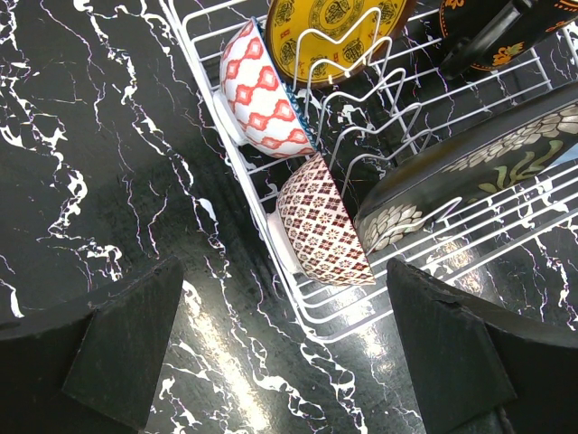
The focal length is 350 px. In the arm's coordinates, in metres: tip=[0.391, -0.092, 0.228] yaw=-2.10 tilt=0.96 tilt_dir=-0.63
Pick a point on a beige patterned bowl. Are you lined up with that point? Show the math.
Beige patterned bowl: at (312, 231)
Where the gripper would land if lowered vertically: (256, 257)
Error right in the picture ~ 0.032 m
Error up in the picture ~ 0.021 m
Picture right, in the arm's axes = (cos(yaw), sin(yaw)) = (cos(-2.10), sin(-2.10)) = (-0.505, -0.863)
Picture up, in the arm's axes = (-sin(yaw), cos(yaw)) = (0.863, -0.505)
Move = error right * picture right + error up * picture up = 0.032 * (-0.505, -0.863) + 0.021 * (0.863, -0.505) = (0.002, -0.038) m
Target = tip + move = (0.391, -0.092) + (0.002, -0.038) = (0.393, -0.130) m
Distance to move = sqrt(0.002**2 + (-0.038)**2) = 0.038 m
Lined up (within 0.02 m)? 0.038 >= 0.02, so no
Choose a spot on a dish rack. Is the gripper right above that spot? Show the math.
Dish rack: at (444, 249)
Where the gripper would land if lowered vertically: (256, 257)
Error right in the picture ~ 0.210 m
Error up in the picture ~ 0.011 m
Picture right, in the arm's axes = (cos(yaw), sin(yaw)) = (cos(-2.10), sin(-2.10)) = (-0.505, -0.863)
Picture up, in the arm's axes = (-sin(yaw), cos(yaw)) = (0.863, -0.505)
Move = error right * picture right + error up * picture up = 0.210 * (-0.505, -0.863) + 0.011 * (0.863, -0.505) = (-0.097, -0.187) m
Target = tip + move = (0.391, -0.092) + (-0.097, -0.187) = (0.294, -0.279) m
Distance to move = sqrt((-0.097)**2 + (-0.187)**2) = 0.211 m
Lined up (within 0.02 m)? 0.211 >= 0.02, so no
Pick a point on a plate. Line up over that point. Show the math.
Plate: at (290, 17)
Where the gripper would land if lowered vertically: (256, 257)
Error right in the picture ~ 0.019 m
Error up in the picture ~ 0.200 m
Picture right, in the arm's axes = (cos(yaw), sin(yaw)) = (cos(-2.10), sin(-2.10)) = (-0.505, -0.863)
Picture up, in the arm's axes = (-sin(yaw), cos(yaw)) = (0.863, -0.505)
Move = error right * picture right + error up * picture up = 0.019 * (-0.505, -0.863) + 0.200 * (0.863, -0.505) = (0.163, -0.117) m
Target = tip + move = (0.391, -0.092) + (0.163, -0.117) = (0.554, -0.209) m
Distance to move = sqrt(0.163**2 + (-0.117)**2) = 0.201 m
Already lined up (within 0.02 m)? 0.201 >= 0.02, so no
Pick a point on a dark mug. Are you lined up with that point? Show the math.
Dark mug: at (486, 33)
Where the gripper would land if lowered vertically: (256, 257)
Error right in the picture ~ 0.183 m
Error up in the picture ~ 0.190 m
Picture right, in the arm's axes = (cos(yaw), sin(yaw)) = (cos(-2.10), sin(-2.10)) = (-0.505, -0.863)
Picture up, in the arm's axes = (-sin(yaw), cos(yaw)) = (0.863, -0.505)
Move = error right * picture right + error up * picture up = 0.183 * (-0.505, -0.863) + 0.190 * (0.863, -0.505) = (0.072, -0.254) m
Target = tip + move = (0.391, -0.092) + (0.072, -0.254) = (0.463, -0.346) m
Distance to move = sqrt(0.072**2 + (-0.254)**2) = 0.264 m
Lined up (within 0.02 m)? 0.264 >= 0.02, so no
